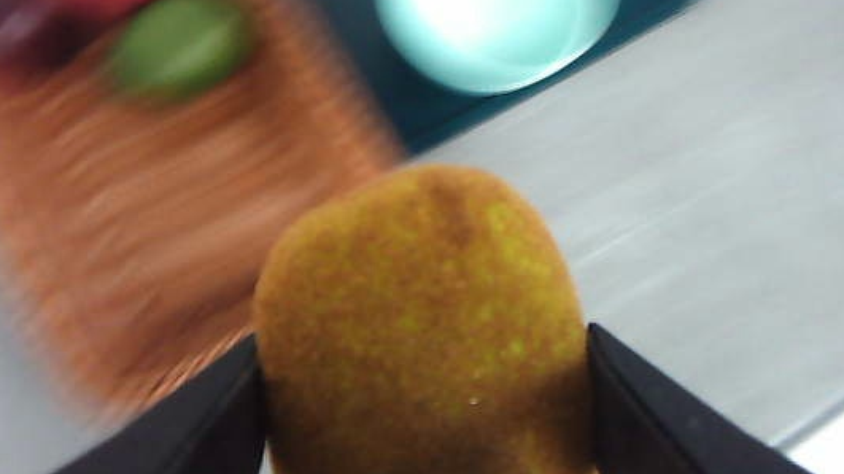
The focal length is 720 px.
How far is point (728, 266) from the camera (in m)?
0.445
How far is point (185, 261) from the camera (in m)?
0.416
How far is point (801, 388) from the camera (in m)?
0.432
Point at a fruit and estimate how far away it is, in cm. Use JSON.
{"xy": [422, 369], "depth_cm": 9.9}
